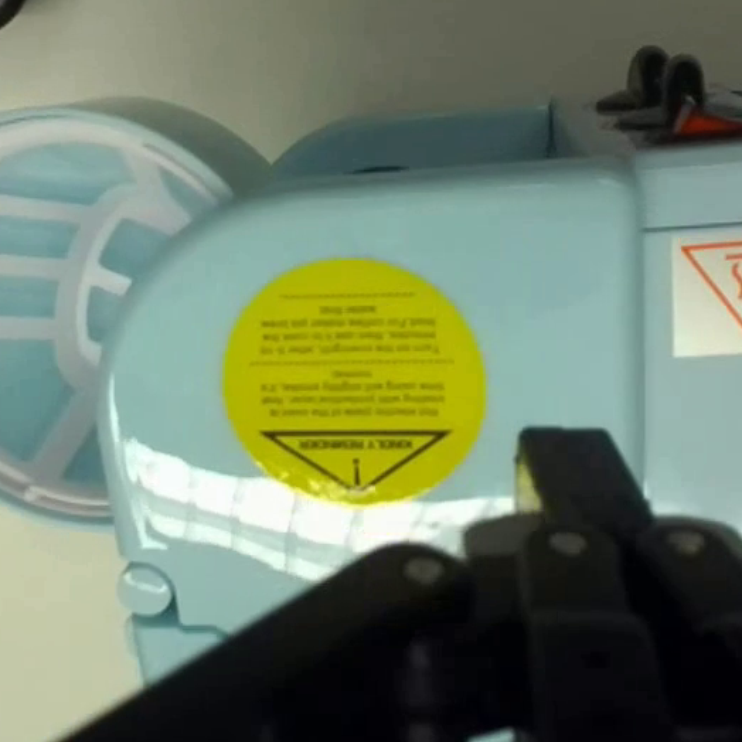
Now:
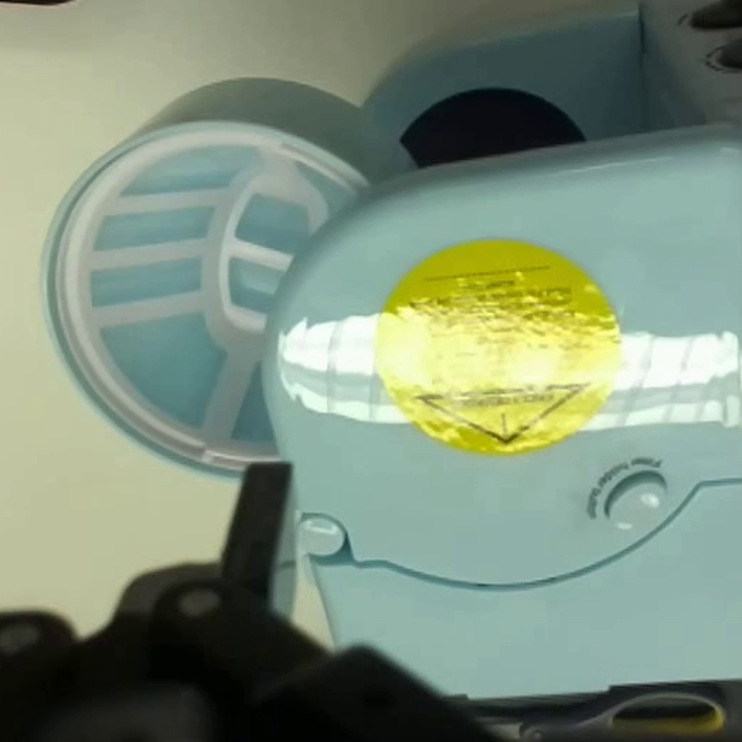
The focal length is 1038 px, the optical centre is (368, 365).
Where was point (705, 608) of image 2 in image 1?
hidden
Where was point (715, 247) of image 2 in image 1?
[592, 288]
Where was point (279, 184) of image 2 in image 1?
[150, 209]
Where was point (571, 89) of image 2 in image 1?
hidden
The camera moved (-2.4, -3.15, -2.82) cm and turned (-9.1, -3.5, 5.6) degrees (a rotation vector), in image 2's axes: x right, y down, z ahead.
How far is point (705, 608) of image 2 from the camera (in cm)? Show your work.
Same point in image 1: hidden, so can't triangulate
Depth ≈ 31.0 cm
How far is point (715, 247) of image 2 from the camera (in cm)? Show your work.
Same point in image 1: (592, 288)
Lens distortion: small
Without the rotation = (592, 288) rotated by (9.1, 3.5, -5.6) degrees = (649, 91)
Disparity in y = 91 − 247 = -156 px
Pixels from centre = 91 − 365 = -274 px
Depth = (focal length × move down − pixels from centre × move ahead) ÷ disparity = (1038 × (-3.15) − (-274) × (-2.82)) ÷ (-156) = (-3269.7 − 772.68) ÷ (-156) = -4042.38 ÷ (-156) = 25.9 cm
